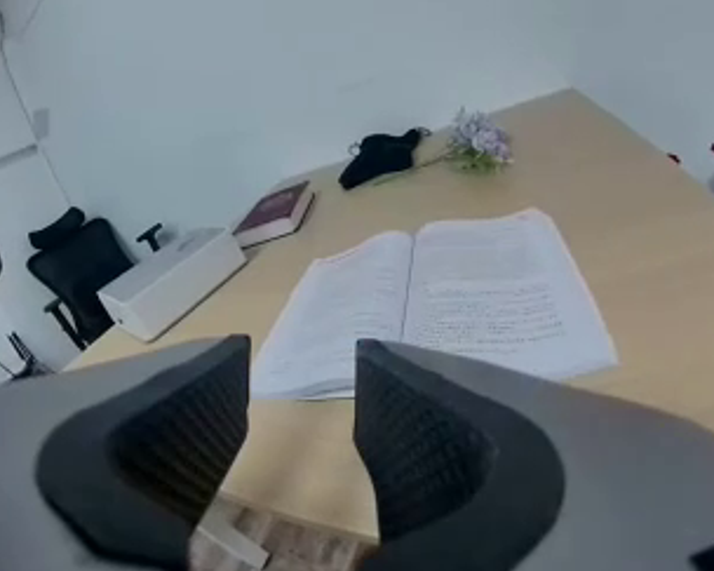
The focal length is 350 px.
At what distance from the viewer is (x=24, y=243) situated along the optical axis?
4.964ft

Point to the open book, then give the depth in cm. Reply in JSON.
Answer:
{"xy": [438, 299], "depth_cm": 38.4}

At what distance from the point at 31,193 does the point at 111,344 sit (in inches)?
69.47

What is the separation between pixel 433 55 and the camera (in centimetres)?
84.4

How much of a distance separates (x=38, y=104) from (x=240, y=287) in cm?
200.3

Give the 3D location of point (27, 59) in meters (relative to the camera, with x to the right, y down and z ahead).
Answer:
(-1.858, -1.128, 1.195)

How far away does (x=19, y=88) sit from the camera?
131.1cm

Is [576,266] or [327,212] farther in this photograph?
[327,212]

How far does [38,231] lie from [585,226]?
229.9 centimetres

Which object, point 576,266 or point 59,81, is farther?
point 59,81

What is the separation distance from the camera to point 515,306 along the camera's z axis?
0.341 m

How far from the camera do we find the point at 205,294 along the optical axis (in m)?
0.633

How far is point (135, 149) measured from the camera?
134.4 centimetres

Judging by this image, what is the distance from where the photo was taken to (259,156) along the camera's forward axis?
3.937 feet

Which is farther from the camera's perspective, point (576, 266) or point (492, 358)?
point (576, 266)

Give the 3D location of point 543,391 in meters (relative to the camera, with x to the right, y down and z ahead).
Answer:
(0.045, 0.027, 0.087)

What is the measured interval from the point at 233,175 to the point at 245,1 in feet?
2.160

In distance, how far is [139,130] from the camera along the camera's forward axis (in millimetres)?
1272
